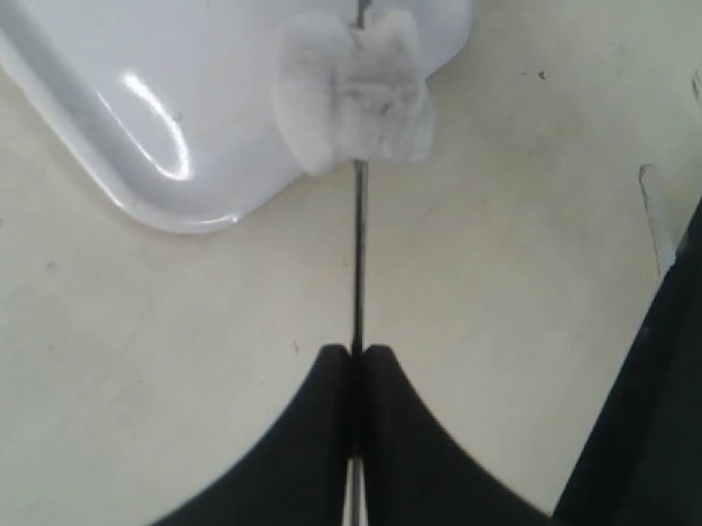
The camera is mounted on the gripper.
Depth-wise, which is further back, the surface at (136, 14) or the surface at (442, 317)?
the surface at (442, 317)
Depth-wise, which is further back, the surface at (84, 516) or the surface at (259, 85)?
the surface at (259, 85)
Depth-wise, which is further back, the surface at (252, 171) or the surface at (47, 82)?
the surface at (252, 171)
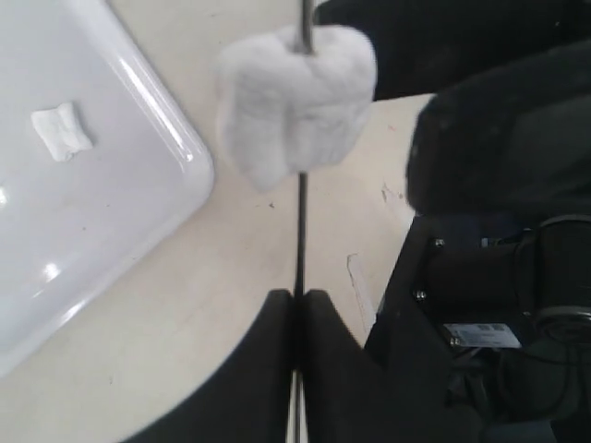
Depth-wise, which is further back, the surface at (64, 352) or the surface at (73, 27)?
the surface at (73, 27)
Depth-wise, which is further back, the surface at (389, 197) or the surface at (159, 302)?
the surface at (389, 197)
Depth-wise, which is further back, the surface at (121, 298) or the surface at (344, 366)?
the surface at (121, 298)
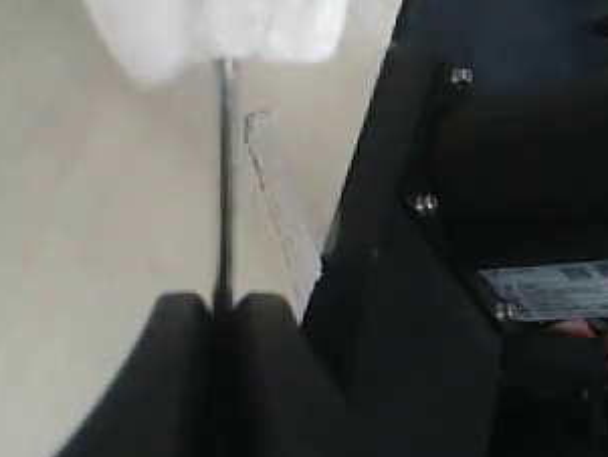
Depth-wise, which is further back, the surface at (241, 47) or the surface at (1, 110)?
the surface at (1, 110)
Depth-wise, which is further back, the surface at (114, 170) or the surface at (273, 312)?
the surface at (114, 170)
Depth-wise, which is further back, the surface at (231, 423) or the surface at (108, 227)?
the surface at (108, 227)
